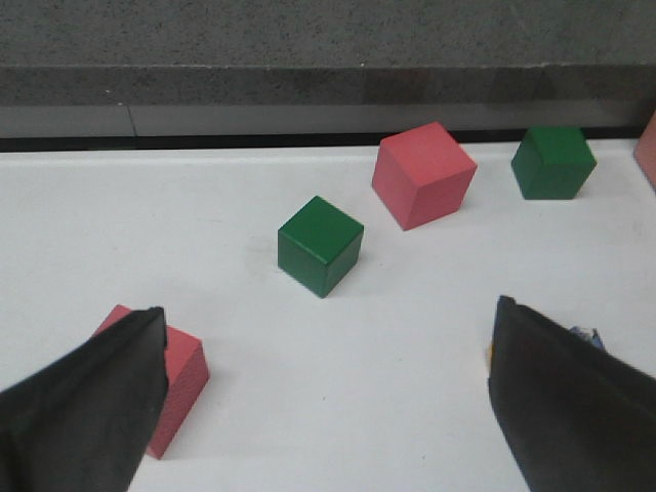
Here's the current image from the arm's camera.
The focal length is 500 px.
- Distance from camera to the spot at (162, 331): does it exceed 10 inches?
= no
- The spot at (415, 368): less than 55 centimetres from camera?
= yes
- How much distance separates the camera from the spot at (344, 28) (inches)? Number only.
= 18.1
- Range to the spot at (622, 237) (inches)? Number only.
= 18.1
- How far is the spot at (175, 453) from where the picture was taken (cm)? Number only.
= 32.7
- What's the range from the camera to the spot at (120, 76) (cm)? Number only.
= 40.9
